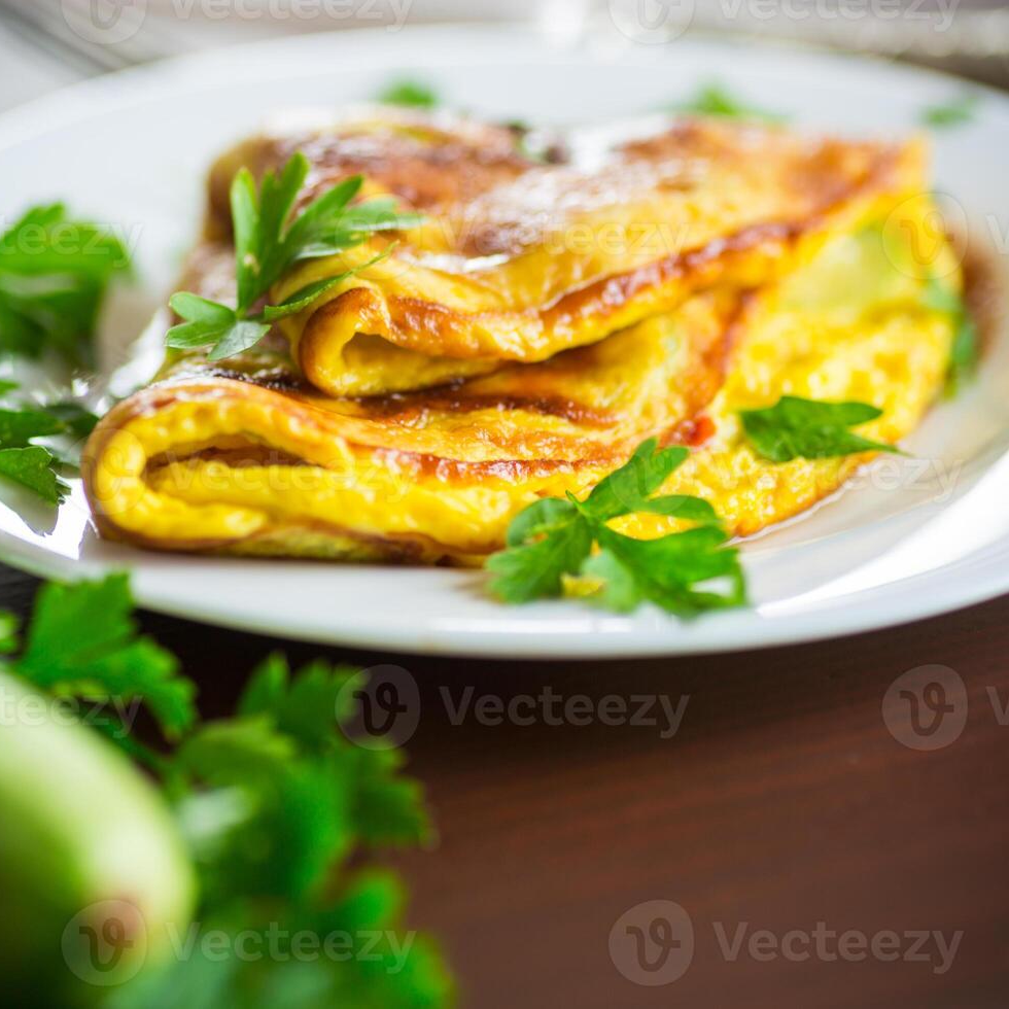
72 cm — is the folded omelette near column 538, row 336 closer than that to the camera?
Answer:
Yes.
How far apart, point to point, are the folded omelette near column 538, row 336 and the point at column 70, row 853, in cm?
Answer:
13.9 cm.
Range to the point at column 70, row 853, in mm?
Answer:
235 mm.
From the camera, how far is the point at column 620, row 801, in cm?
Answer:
28.9 cm.
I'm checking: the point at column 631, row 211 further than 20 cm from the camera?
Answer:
Yes.
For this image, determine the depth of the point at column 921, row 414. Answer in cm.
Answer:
38.6 cm.
